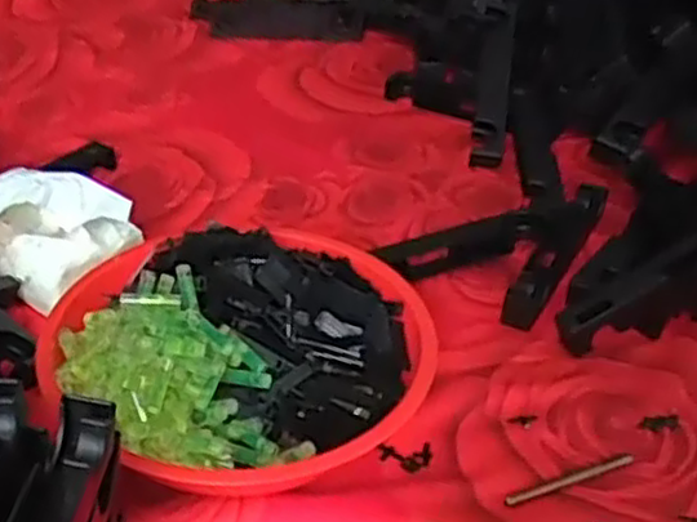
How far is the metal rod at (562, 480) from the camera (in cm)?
56.8
